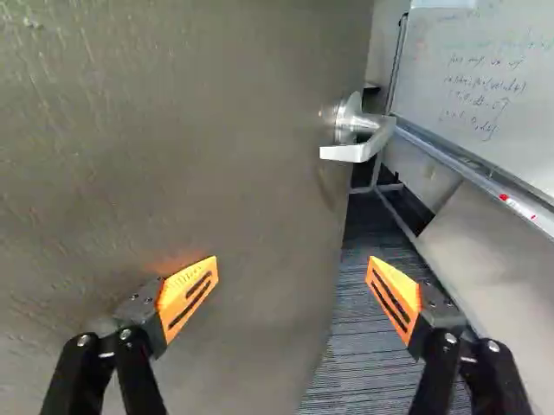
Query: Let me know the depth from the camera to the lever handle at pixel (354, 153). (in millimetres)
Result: Around 271mm.
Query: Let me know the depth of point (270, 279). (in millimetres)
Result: Around 290mm.
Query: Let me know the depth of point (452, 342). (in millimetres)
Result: Around 102mm.
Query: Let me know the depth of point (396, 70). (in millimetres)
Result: Around 1303mm.
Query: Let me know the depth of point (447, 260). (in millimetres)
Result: Around 1162mm.
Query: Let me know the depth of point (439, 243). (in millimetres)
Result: Around 1235mm.
